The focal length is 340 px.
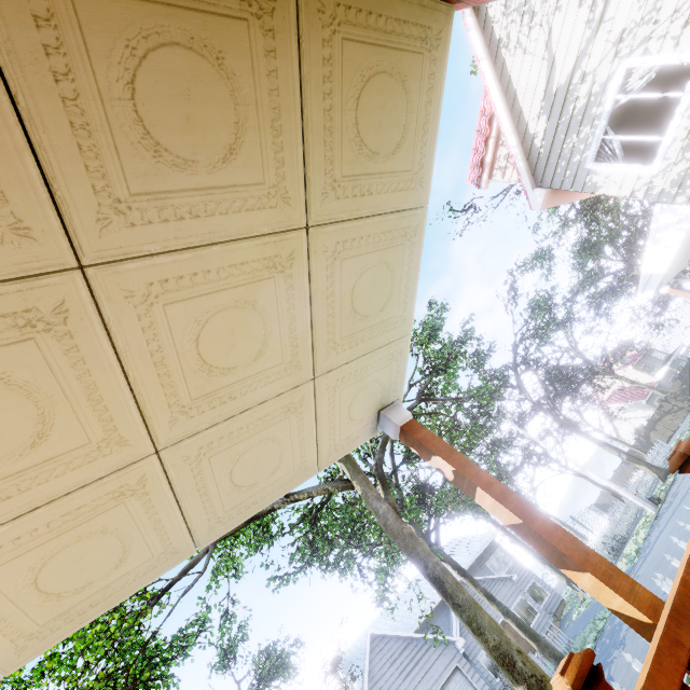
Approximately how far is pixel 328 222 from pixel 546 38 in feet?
32.6

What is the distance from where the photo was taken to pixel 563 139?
8.29 m

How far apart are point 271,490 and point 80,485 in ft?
4.08

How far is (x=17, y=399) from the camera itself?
1318 millimetres

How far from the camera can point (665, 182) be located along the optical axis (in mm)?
7199

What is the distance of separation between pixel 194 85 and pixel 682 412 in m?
48.7

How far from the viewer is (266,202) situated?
162 centimetres

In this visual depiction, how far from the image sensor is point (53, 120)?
3.51 ft

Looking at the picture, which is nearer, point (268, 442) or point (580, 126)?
point (268, 442)

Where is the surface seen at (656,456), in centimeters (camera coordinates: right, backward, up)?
(2300, -2552, -825)

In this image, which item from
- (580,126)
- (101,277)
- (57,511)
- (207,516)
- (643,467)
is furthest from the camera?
(643,467)

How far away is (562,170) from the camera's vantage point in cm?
852

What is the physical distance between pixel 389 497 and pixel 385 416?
19.5 ft

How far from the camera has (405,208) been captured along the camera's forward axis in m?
2.22

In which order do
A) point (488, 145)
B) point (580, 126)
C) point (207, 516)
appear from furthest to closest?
point (488, 145), point (580, 126), point (207, 516)

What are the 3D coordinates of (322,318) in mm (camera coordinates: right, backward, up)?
(-139, -2162, 166)

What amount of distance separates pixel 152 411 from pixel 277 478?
1172 millimetres

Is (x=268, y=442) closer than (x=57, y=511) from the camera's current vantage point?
No

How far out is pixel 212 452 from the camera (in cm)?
205

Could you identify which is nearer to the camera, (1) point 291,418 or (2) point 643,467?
(1) point 291,418

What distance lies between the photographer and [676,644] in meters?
1.05

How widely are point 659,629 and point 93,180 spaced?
239 cm

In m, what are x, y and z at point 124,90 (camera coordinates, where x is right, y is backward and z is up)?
(-0.73, -1.14, 0.85)
